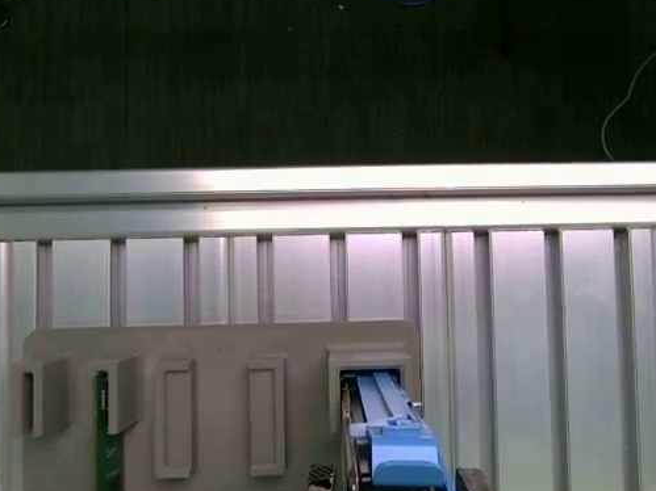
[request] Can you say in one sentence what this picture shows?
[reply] A grey slotted holder sits on a ribbed metal surface, with a green board in one slot and a blue-topped object in another opening.
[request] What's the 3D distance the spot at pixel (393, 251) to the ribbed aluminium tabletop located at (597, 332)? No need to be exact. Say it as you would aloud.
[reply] Twelve centimetres.
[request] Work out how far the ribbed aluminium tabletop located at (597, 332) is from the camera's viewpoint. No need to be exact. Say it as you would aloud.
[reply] Twenty-eight centimetres.
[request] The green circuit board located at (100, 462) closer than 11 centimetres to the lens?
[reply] No.
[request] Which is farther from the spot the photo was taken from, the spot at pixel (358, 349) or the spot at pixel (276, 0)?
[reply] The spot at pixel (276, 0).
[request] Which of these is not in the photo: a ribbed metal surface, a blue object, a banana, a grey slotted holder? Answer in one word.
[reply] Banana
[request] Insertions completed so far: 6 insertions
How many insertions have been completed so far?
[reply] So far, 6 insertions have been completed.
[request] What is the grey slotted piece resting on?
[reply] It is resting on the ribbed metal surface.
